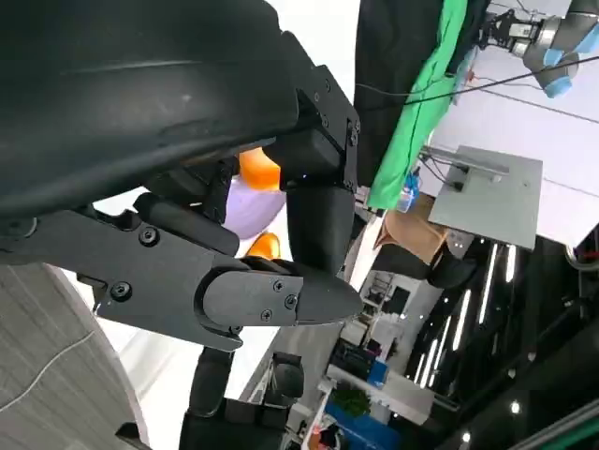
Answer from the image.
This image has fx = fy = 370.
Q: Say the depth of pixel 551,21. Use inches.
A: 37.9
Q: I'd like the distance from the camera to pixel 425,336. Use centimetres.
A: 543.7
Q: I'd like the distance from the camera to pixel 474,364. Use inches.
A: 186.7
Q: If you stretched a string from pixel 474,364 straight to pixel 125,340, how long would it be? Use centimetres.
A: 529.9
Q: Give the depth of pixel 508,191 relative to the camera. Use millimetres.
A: 1353
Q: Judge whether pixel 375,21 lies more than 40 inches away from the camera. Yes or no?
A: No
